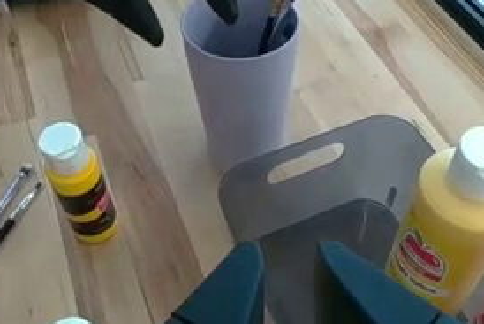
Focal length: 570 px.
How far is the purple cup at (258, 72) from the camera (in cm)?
36.9
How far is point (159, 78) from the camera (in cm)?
51.6
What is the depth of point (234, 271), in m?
0.09
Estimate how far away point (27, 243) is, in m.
0.41
